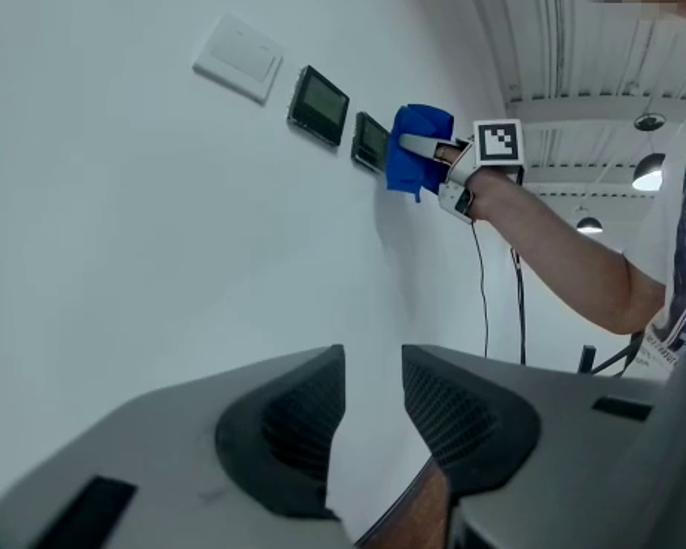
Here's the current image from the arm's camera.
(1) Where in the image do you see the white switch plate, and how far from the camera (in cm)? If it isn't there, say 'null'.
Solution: <238, 57>, 16.8 centimeters
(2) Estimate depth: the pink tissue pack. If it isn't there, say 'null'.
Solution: null
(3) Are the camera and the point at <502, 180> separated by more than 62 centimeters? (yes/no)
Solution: No.
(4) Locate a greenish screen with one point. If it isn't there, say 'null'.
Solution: <322, 104>
